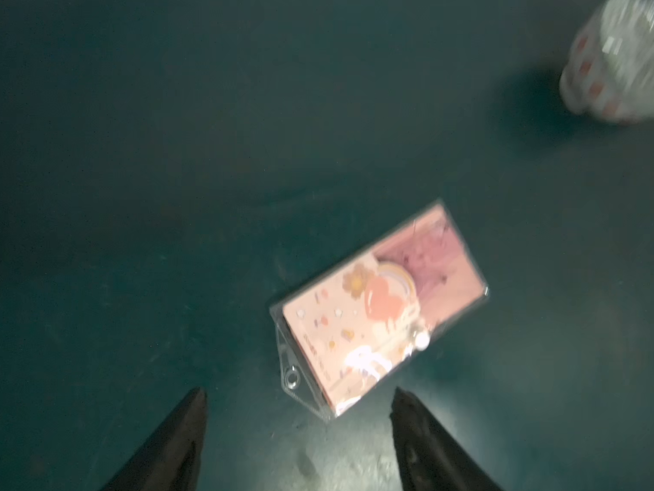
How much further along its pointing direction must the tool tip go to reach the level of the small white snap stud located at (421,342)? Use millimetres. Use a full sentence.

Along where the gripper points, the separation between its tips and the small white snap stud located at (421,342) is 110 millimetres.

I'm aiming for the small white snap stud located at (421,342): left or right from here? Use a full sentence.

Relative to my fingers, the small white snap stud located at (421,342) is on my right.

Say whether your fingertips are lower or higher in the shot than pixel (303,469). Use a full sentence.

In the shot, the fingertips appear higher than pixel (303,469).

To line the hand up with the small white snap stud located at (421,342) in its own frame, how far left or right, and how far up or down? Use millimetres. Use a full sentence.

It's 94 millimetres right and 79 millimetres down in the gripper's frame.

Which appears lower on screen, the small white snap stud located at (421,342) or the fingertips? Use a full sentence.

In the 2D image, the fingertips appear lower than the small white snap stud located at (421,342).

